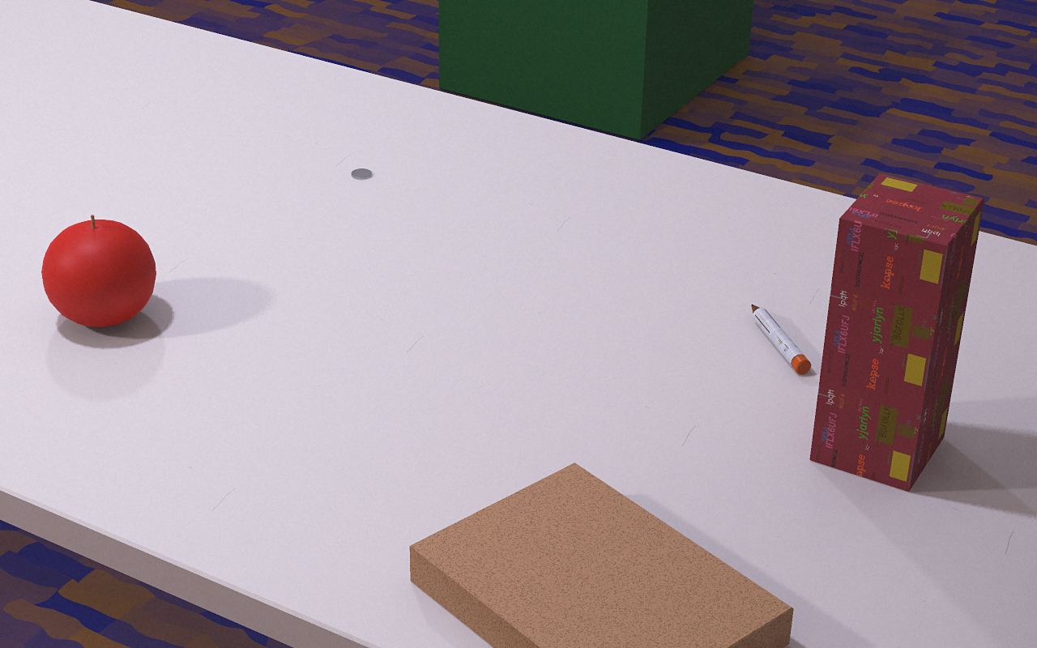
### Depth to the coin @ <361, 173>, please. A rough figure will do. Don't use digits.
One hundred fifty-six centimetres.

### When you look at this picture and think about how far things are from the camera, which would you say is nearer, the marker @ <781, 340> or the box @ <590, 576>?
The box.

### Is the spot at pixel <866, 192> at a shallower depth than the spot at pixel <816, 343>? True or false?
True.

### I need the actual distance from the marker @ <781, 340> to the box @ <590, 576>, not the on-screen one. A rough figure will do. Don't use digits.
Thirty-four centimetres.

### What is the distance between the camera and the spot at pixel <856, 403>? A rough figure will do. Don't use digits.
One hundred seventeen centimetres.

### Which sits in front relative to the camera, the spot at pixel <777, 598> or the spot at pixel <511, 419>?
The spot at pixel <777, 598>.

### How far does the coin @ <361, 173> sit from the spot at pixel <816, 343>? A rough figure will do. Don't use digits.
Forty-five centimetres.

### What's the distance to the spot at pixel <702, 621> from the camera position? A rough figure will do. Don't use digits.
One hundred two centimetres.

